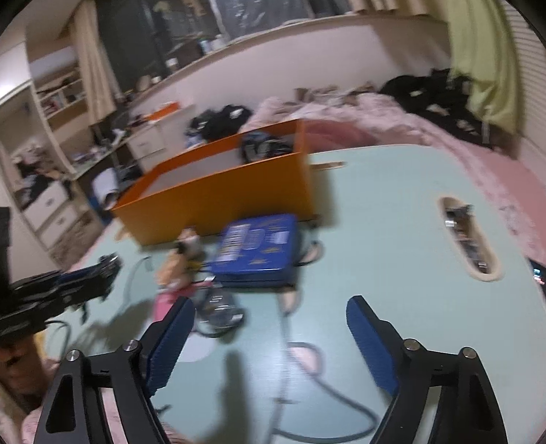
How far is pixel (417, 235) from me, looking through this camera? 15.6 centimeters
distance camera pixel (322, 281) 15.3 centimeters
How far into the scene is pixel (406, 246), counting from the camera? 15.2 centimeters
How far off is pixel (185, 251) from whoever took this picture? 19.0 centimeters
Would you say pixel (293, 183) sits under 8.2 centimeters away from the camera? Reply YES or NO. NO
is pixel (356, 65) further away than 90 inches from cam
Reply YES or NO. NO
